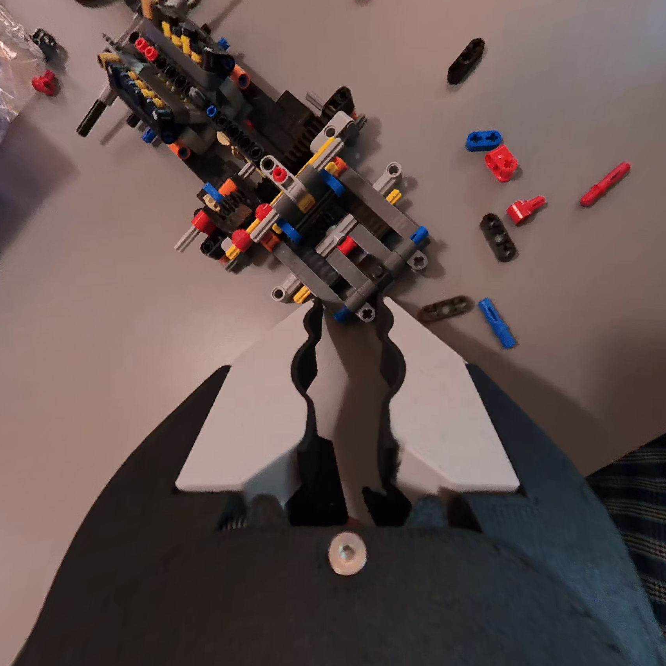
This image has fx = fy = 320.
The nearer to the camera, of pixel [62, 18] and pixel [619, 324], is pixel [619, 324].
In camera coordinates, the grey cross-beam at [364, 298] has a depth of 144 mm.
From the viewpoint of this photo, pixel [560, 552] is 50 mm away.
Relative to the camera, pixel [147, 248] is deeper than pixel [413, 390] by 105 mm.
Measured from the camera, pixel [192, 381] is 172 mm away.
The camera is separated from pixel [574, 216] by 138 mm.
